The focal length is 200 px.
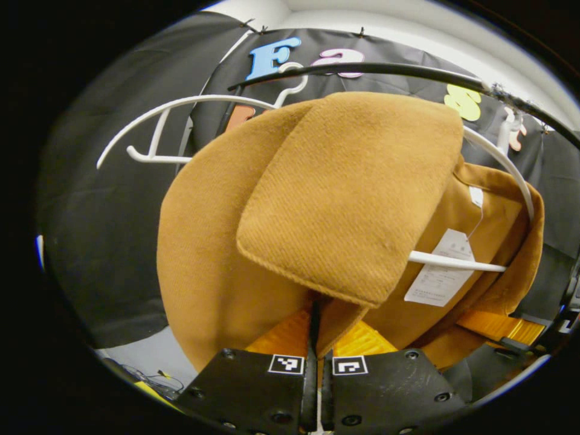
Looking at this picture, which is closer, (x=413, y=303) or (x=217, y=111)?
(x=413, y=303)

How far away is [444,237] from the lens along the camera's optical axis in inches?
3.88

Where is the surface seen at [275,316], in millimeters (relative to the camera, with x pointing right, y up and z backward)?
(-12, -71, -109)

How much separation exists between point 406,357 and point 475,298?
0.445ft

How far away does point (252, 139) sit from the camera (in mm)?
68

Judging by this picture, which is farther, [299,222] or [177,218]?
[177,218]

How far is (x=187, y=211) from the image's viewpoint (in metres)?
0.08

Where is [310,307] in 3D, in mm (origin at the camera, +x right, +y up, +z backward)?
(11, -67, -115)

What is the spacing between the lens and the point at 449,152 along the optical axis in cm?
4.4

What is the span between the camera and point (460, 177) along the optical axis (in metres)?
0.09

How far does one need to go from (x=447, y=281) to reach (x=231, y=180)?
0.16 m

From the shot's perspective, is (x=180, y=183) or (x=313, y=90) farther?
(x=313, y=90)

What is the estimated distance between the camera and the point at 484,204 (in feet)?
0.29

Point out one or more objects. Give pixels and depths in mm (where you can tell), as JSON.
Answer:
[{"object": "brown coat", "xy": [280, 241]}, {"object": "black rail", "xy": [411, 72]}, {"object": "lapel", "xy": [352, 193], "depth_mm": 51}, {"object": "white hanger", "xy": [508, 162]}]

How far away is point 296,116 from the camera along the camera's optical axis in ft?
0.21

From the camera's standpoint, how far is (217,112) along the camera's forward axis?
2.407ft

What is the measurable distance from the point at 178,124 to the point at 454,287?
107.2 cm

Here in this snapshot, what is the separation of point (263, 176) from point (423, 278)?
0.442 feet
